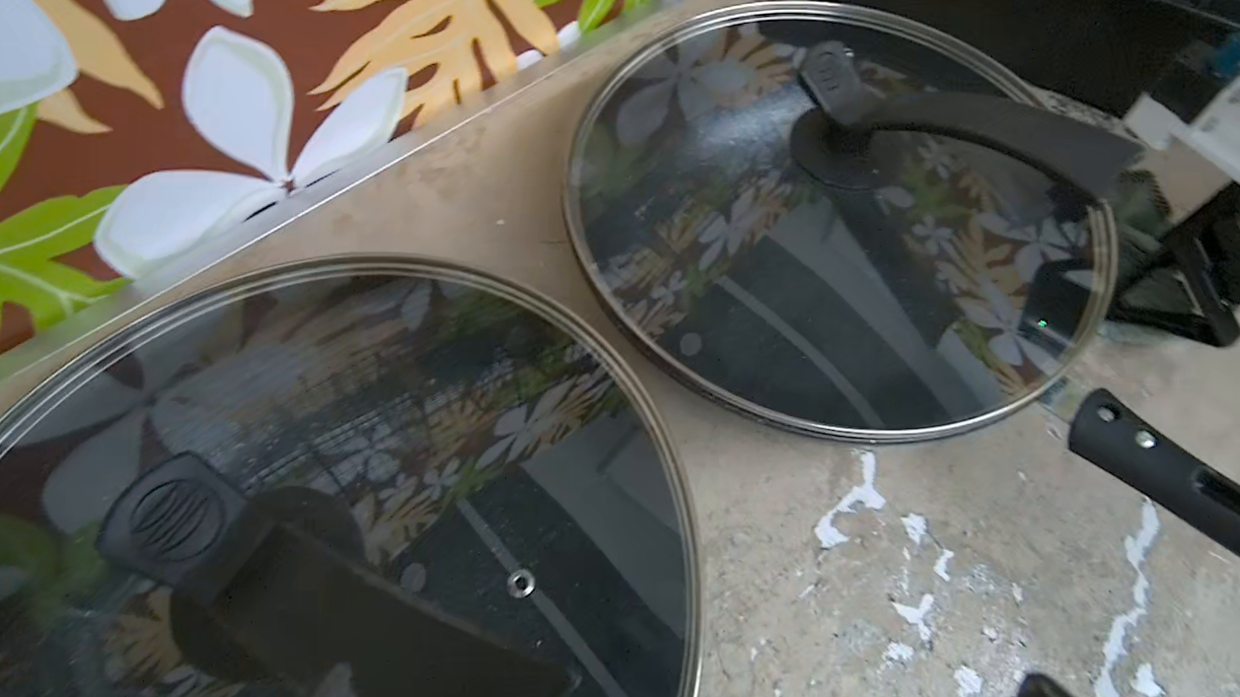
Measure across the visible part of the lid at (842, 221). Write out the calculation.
Actual span ≈ 29.7 cm
Edge pixels: (588, 110), (1091, 331)
Span in the image = sqrt((1091 - 588)^2 + (331 - 110)^2) = 549 px
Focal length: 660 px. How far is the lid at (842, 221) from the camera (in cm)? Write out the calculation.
Depth = focal length * actual span / span in the image = 660 * 29.7 / 549 = 35.7 cm
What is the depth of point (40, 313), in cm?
42.2
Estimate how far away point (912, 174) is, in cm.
35.5
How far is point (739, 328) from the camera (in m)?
0.323
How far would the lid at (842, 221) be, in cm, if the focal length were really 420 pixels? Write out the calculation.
Depth = focal length * actual span / span in the image = 420 * 29.7 / 549 = 22.7 cm
